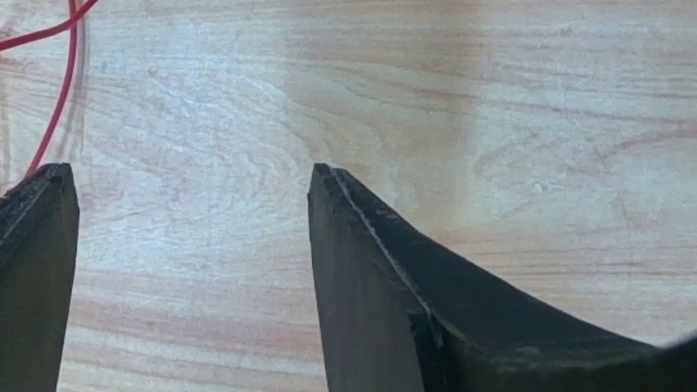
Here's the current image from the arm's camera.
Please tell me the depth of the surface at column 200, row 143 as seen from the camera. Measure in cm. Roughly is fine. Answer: The depth is 22cm.
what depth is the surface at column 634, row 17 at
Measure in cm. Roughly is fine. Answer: The depth is 20cm.
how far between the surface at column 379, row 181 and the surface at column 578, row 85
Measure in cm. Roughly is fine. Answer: About 5cm.
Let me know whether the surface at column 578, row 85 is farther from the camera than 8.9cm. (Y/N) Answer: Y.
